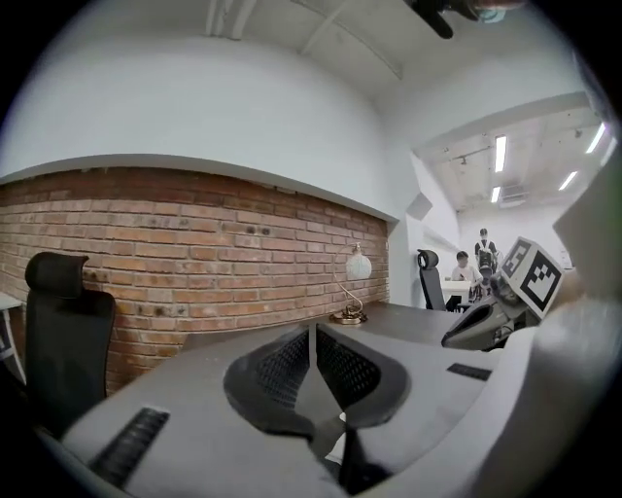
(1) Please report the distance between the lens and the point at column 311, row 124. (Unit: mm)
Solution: Roughly 740 mm.
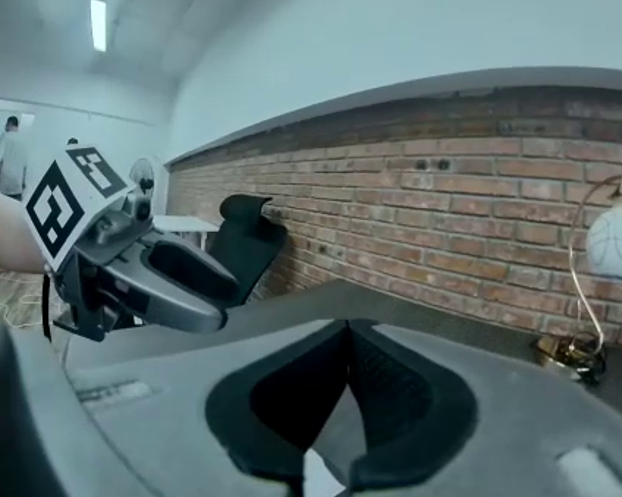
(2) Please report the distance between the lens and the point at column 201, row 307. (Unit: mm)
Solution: Roughly 170 mm.
